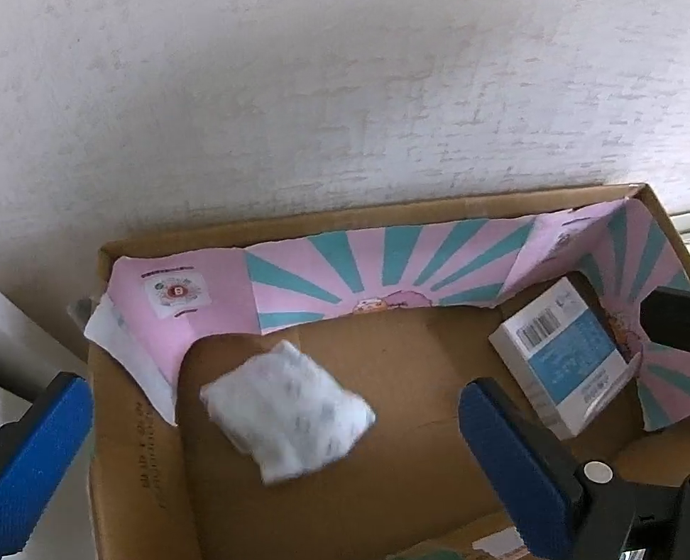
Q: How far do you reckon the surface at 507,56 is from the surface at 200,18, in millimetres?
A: 121 millimetres
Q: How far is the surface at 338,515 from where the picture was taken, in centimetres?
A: 21.5 centimetres
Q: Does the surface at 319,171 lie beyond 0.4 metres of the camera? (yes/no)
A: No
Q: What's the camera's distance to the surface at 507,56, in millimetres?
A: 156 millimetres
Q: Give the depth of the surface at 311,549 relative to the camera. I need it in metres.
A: 0.203 metres
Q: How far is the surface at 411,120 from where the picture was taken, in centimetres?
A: 17.4 centimetres
